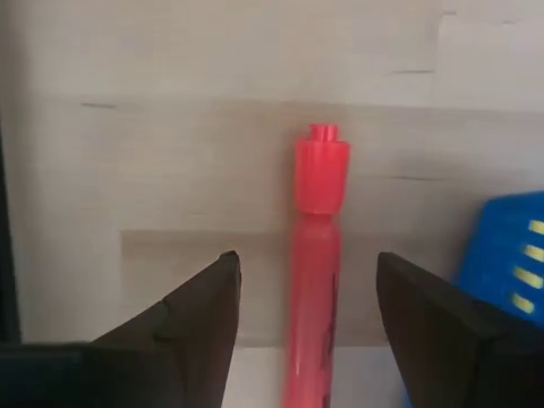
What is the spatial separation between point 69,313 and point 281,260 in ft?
0.253

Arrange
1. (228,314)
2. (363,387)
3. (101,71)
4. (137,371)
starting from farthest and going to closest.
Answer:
1. (363,387)
2. (101,71)
3. (228,314)
4. (137,371)

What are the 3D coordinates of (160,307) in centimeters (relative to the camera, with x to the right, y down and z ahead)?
(-2.1, 2.0, 7.0)

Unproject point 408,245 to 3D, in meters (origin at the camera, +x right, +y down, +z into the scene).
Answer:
(0.051, 0.015, 0.135)

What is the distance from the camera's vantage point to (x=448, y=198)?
0.133m

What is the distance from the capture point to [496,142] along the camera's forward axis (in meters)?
0.131

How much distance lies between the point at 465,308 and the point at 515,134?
9.3cm

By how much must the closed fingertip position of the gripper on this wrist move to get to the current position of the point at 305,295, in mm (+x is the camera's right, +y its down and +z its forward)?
(-1, 11, 10)

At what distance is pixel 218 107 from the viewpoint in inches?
4.78

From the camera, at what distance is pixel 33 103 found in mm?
117

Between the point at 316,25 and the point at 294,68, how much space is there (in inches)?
0.61

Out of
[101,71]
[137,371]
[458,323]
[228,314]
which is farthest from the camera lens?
[101,71]

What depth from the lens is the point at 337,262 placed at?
12.0cm

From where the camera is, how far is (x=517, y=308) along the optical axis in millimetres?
95

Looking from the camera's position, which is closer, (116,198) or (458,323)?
(458,323)

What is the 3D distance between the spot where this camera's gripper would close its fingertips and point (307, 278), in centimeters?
1.1

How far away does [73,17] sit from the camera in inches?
4.47

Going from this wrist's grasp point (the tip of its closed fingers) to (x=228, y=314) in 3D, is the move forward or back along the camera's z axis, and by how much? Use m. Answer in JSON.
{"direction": "back", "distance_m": 0.023}

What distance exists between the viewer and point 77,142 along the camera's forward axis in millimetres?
120

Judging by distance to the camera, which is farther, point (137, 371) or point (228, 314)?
point (228, 314)

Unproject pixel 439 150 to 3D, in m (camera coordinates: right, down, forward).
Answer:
(0.060, -0.019, 0.130)

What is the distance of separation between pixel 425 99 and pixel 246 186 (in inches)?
2.72

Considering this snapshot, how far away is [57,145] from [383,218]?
0.374 feet

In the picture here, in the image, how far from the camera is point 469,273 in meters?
0.124

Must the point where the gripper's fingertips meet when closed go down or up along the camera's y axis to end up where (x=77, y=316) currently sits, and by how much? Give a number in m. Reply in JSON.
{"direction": "down", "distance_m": 0.021}

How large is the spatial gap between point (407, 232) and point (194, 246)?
77mm

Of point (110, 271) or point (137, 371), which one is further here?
point (110, 271)
